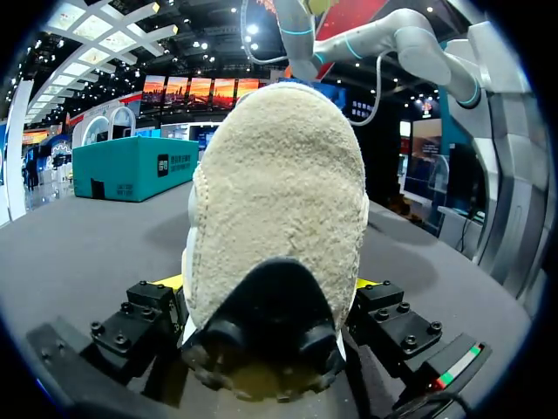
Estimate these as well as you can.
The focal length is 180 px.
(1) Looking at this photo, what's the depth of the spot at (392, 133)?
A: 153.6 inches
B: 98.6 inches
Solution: B
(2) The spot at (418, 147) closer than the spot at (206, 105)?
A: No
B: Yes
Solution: B
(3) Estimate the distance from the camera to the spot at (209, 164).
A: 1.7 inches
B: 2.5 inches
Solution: B
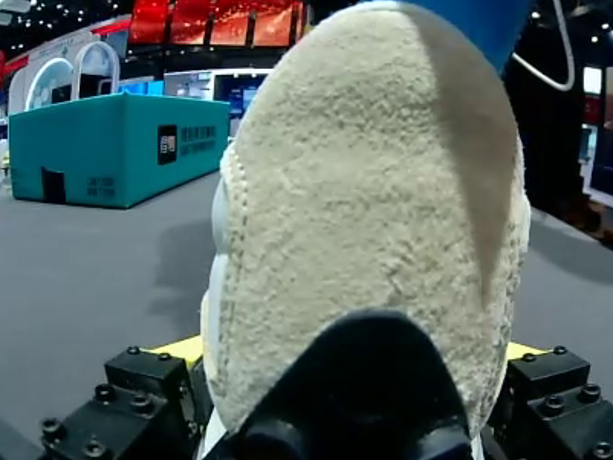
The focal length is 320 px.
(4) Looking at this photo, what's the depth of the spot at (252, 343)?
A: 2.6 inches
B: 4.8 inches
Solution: A
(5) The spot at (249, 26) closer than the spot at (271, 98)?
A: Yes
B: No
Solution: B
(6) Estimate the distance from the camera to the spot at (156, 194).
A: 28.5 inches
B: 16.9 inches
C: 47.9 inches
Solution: B
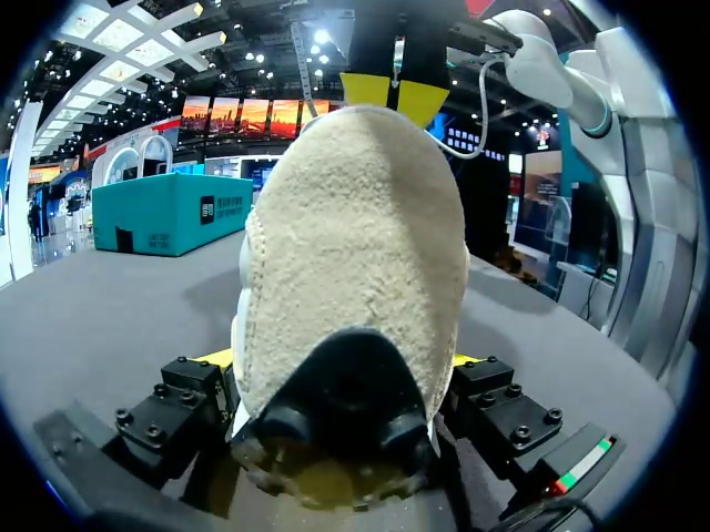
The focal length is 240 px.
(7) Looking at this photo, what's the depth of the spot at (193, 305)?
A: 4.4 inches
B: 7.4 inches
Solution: B
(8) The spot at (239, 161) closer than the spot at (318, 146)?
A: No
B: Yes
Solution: A
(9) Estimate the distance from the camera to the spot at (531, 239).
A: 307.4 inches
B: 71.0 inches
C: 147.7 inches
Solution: C
